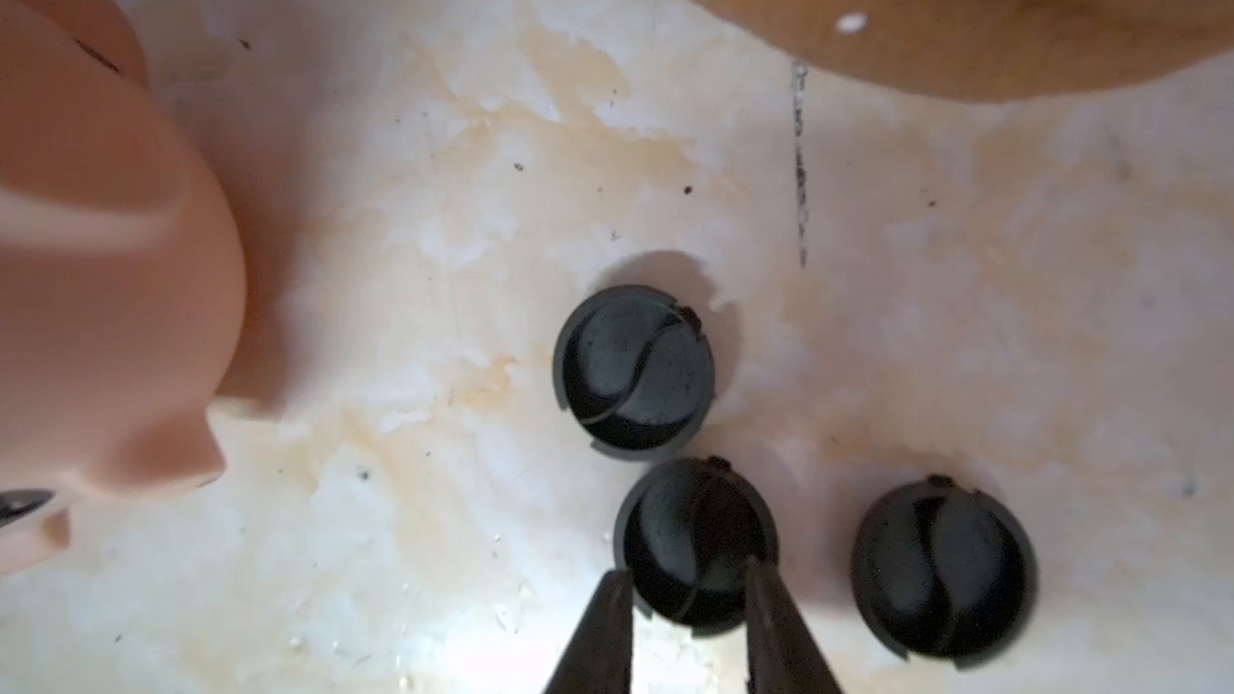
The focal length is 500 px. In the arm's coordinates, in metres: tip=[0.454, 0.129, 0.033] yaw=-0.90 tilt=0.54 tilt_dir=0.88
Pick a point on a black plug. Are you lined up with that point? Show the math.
Black plug: at (694, 546)
Spot straight below the gripper: (695, 571)
Offset right in the picture ≈ 0.000 m
Offset up in the picture ≈ 0.005 m
Picture right, in the arm's axes = (cos(yaw), sin(yaw)) = (cos(-0.90), sin(-0.90)) = (0.622, -0.783)
Picture up, in the arm's axes = (-sin(yaw), cos(yaw)) = (0.783, 0.622)
Move = offset right × picture right + offset up × picture up = 0.000 × (0.622, -0.783) + 0.005 × (0.783, 0.622) = (0.004, 0.003) m
Goal = tip + move = (0.454, 0.129) + (0.004, 0.003) = (0.458, 0.132) m
Length of the move = √(0.004² + 0.003²) = 0.005 m
Lined up (within 0.02 m)? 0.005 < 0.02, so yes
